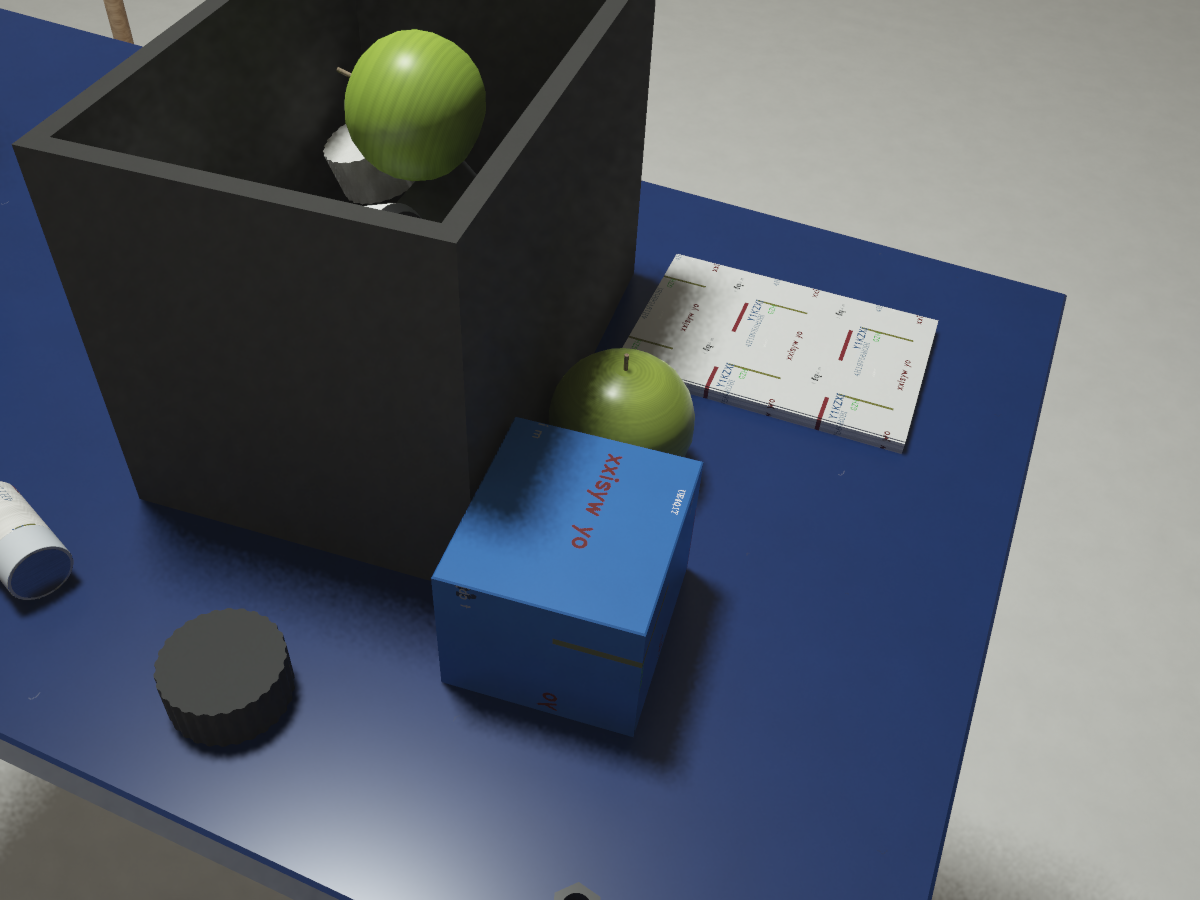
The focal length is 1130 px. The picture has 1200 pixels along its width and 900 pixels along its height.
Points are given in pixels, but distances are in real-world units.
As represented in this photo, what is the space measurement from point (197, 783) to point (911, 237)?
218.7 centimetres

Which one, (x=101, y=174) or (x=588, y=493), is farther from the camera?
(x=588, y=493)

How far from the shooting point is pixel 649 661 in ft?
1.724

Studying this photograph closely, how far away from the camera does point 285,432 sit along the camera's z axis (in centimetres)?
55.1

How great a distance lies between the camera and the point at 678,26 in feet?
10.195

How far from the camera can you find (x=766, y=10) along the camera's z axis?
10.513 ft

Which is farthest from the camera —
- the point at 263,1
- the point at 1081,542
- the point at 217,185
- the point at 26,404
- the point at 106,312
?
the point at 1081,542

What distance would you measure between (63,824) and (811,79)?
2.400 meters

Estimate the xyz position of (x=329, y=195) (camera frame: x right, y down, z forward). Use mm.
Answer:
(-176, -166, 738)

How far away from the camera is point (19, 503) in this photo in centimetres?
58.7

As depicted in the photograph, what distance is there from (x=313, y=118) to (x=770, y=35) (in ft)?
8.699

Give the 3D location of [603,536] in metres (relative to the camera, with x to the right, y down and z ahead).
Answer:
(0.002, 0.039, 0.517)

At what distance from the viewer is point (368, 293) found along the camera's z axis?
1.545 ft

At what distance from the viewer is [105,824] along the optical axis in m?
1.430

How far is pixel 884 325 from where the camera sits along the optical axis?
0.754 m

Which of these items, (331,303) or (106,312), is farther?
(106,312)

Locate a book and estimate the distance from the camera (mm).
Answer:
(788,350), 731 mm

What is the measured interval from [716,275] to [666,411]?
21.2 cm

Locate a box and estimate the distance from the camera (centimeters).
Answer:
(566, 574), 50.1 centimeters
